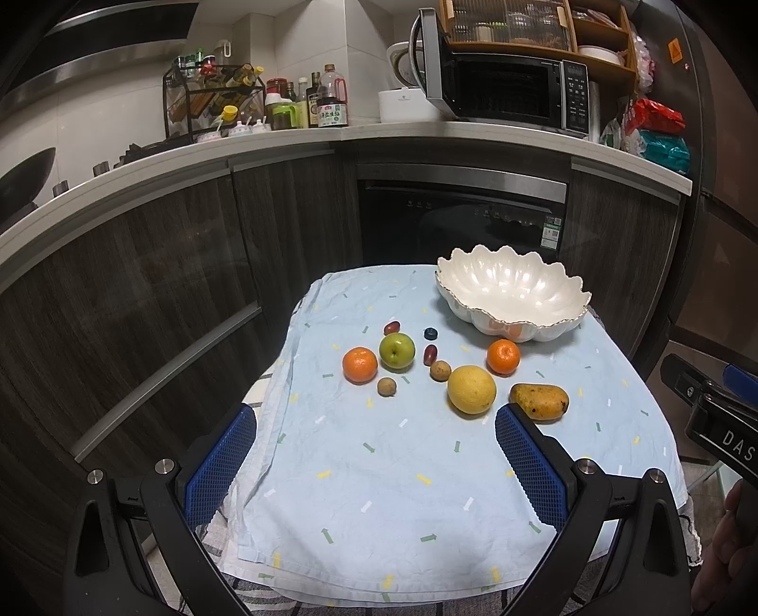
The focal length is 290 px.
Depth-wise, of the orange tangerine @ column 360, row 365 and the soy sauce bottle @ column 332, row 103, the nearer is the orange tangerine.
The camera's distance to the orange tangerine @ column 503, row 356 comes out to 35.6 centimetres.
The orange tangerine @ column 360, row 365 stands 3.3 centimetres high.
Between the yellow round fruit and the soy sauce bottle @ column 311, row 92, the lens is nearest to the yellow round fruit.
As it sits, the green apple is 4.0 centimetres tall.
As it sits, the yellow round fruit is 4.6 centimetres tall.
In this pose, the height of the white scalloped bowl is 6.4 centimetres.
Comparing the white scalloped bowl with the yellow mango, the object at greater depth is the white scalloped bowl.
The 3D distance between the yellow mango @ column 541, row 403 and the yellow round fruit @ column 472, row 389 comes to 8.7 centimetres.
